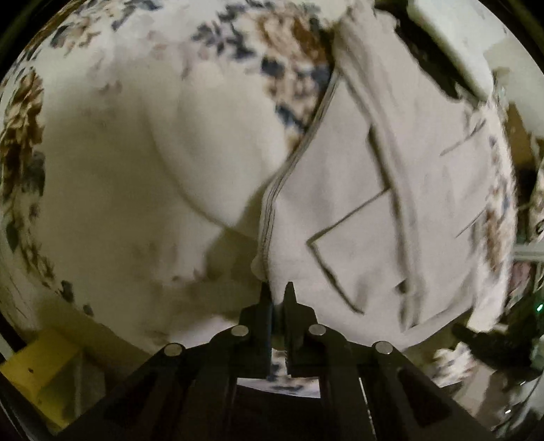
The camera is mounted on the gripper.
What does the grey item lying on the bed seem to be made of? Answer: Soft fabric
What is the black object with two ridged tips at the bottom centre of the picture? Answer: It appears to be the gripper that belongs to the device holding the camera.
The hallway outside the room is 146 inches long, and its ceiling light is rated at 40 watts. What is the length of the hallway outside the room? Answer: The hallway outside the room is 146 inches long.
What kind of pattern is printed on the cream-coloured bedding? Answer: A floral pattern
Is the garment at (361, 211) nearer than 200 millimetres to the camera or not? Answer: yes
